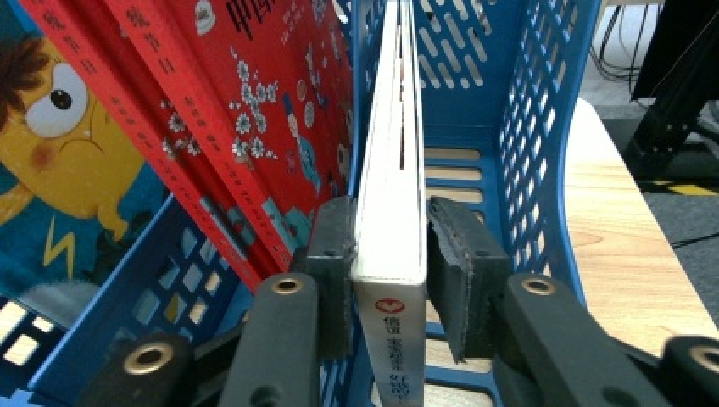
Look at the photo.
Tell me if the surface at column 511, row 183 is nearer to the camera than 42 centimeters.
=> yes
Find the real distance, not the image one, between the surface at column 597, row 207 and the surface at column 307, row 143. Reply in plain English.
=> The segment joining the surface at column 597, row 207 and the surface at column 307, row 143 has a length of 21.1 centimeters.
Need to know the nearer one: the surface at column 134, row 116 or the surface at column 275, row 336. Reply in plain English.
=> In this photo, of the surface at column 134, row 116 and the surface at column 275, row 336, the one closer to the camera is the surface at column 275, row 336.
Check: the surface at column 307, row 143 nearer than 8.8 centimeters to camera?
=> no
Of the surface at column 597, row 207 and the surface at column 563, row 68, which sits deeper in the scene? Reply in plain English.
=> Given the surface at column 597, row 207 and the surface at column 563, row 68, the farther one from the lens is the surface at column 597, row 207.
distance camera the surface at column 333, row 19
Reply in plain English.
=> The z-distance from the camera to the surface at column 333, row 19 is 23.5 centimeters.
